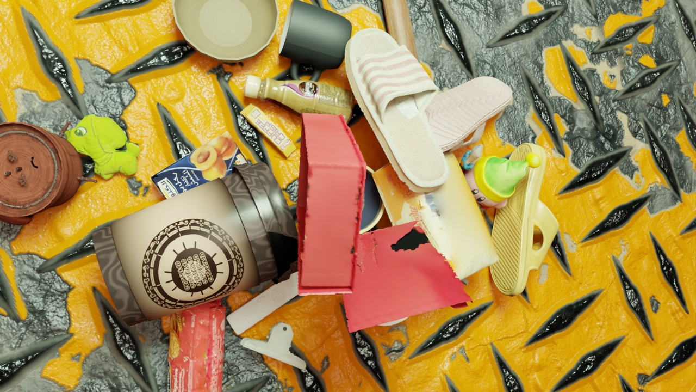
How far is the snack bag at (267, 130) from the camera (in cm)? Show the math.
Edge pixels: (245, 107), (293, 152)
Actual size ≈ 10.2 cm
Size in the image = √((293 − 245)² + (152 − 107)²) = 66 px
Focal length ≈ 500 px
Depth = focal length × actual size / size in the image = 500 × 10.2 / 66 = 77.3 cm
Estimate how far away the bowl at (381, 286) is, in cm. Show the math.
Edge pixels: (343, 296), (426, 296)
Actual size ≈ 13.0 cm
Size in the image = 426 − 343 = 83 px
Depth = focal length × actual size / size in the image = 500 × 13.0 / 83 = 78.3 cm
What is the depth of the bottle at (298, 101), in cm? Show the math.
Edge pixels: (245, 87), (353, 105)
Actual size ≈ 16.9 cm
Size in the image = √((353 − 245)² + (105 − 87)²) = 109 px
Depth = focal length × actual size / size in the image = 500 × 16.9 / 109 = 77.5 cm
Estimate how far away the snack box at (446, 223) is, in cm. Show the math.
Edge pixels: (445, 156), (498, 258)
Actual size ≈ 17.4 cm
Size in the image = √((498 − 445)² + (258 − 156)²) = 115 px
Depth = focal length × actual size / size in the image = 500 × 17.4 / 115 = 75.7 cm
